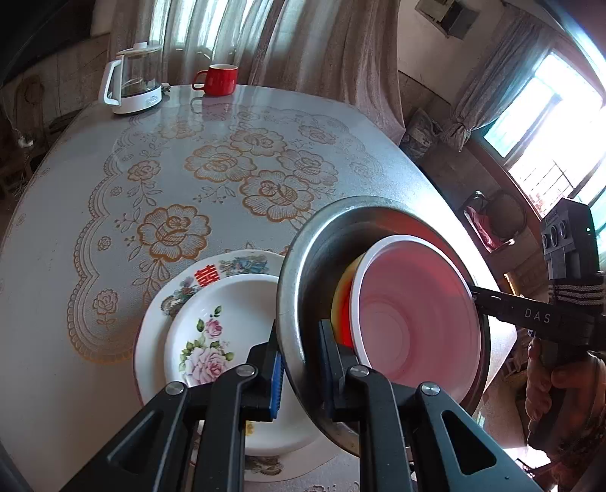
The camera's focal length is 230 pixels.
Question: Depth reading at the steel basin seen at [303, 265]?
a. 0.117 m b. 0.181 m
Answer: a

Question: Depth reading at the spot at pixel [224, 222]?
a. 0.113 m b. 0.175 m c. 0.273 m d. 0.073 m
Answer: c

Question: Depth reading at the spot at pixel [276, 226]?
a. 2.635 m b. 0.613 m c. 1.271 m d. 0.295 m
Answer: d

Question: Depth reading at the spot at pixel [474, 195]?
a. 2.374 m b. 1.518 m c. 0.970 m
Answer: b

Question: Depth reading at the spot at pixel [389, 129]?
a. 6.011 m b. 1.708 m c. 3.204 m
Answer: b

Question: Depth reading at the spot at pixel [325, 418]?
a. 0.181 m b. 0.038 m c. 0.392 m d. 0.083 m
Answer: d

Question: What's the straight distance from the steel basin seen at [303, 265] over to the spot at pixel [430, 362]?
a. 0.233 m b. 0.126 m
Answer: b

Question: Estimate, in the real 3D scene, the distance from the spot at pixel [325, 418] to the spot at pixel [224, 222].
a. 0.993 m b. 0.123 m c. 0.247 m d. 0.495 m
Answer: c

